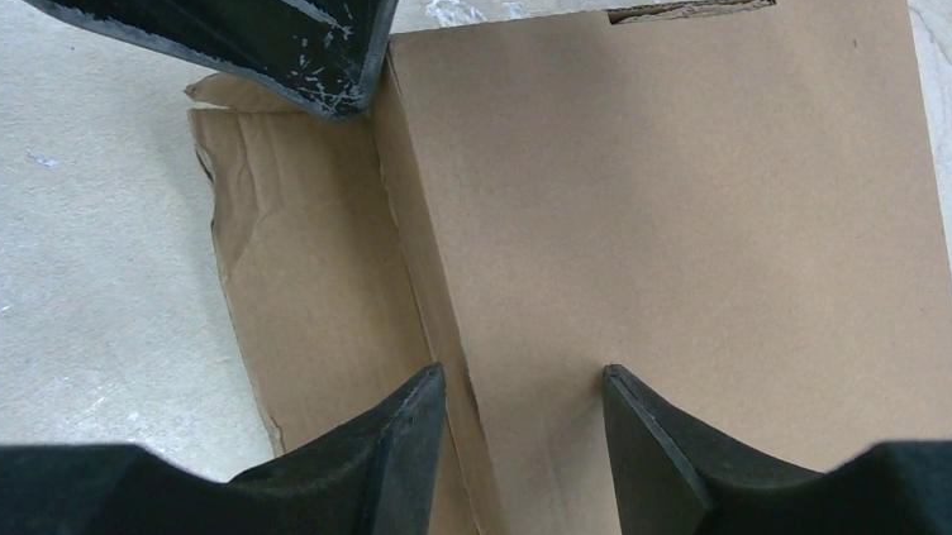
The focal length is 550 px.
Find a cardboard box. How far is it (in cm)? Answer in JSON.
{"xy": [656, 191], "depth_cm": 15.5}
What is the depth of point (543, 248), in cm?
14.4
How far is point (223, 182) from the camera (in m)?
0.169
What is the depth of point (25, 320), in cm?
15.7
